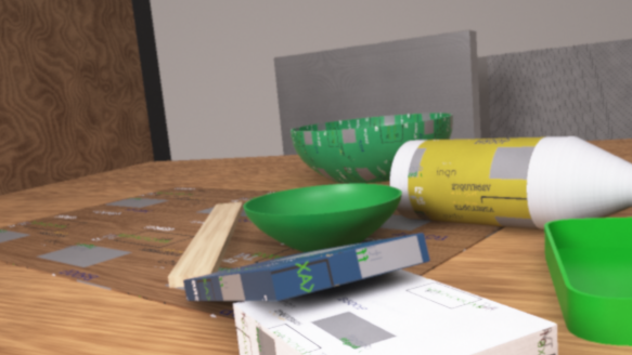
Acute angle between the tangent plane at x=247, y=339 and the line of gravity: 0°
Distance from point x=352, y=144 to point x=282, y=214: 28.5 centimeters
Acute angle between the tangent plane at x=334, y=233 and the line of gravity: 43°
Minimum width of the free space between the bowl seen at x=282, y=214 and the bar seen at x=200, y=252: 2.9 centimeters
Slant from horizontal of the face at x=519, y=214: 57°
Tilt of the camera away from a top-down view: 82°
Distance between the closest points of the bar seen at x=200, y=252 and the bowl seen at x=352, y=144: 11.8 centimeters
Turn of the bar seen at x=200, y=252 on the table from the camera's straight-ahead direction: 2°
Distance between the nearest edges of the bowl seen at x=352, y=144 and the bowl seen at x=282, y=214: 17.7 centimeters
